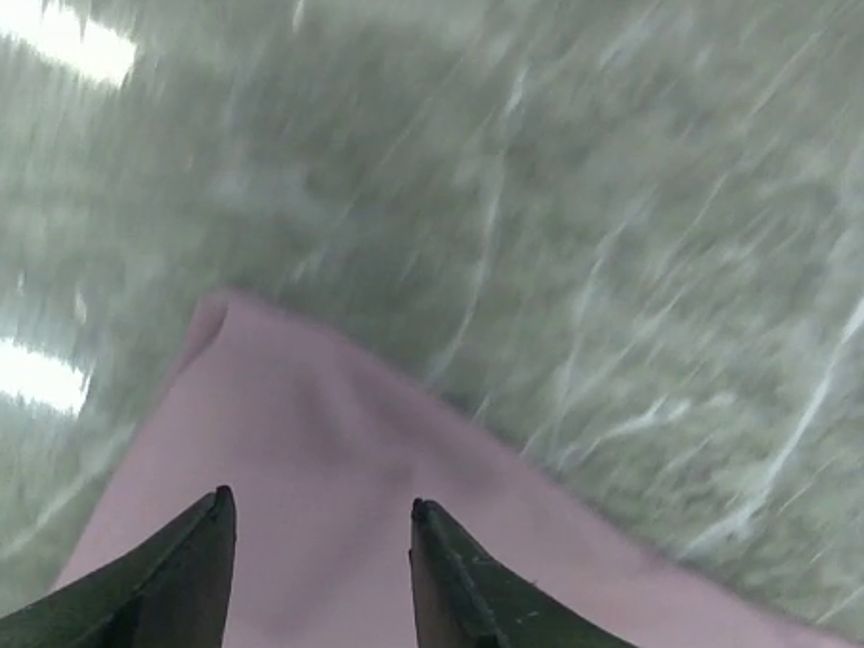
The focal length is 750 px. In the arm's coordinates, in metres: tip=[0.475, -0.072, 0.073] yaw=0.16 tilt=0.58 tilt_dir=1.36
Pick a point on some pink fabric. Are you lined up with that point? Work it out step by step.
Pink fabric: pixel (325, 442)
Spot straight below the gripper: (282, 418)
Gap right in the picture ≈ 0.012 m
Gap up in the picture ≈ -0.008 m
Picture right, in the arm's axes = (cos(yaw), sin(yaw)) = (cos(0.16), sin(0.16)) = (0.987, 0.159)
Picture up, in the arm's axes = (-sin(yaw), cos(yaw)) = (-0.159, 0.987)
Move = gap right × picture right + gap up × picture up = 0.012 × (0.987, 0.159) + (-0.008) × (-0.159, 0.987) = (0.013, -0.006) m
New position = tip + move = (0.475, -0.072) + (0.013, -0.006) = (0.488, -0.078) m
Length of the move = √(0.013² + (-0.006)²) = 0.014 m
Lined up (within 0.02 m)? 0.014 < 0.02, so yes
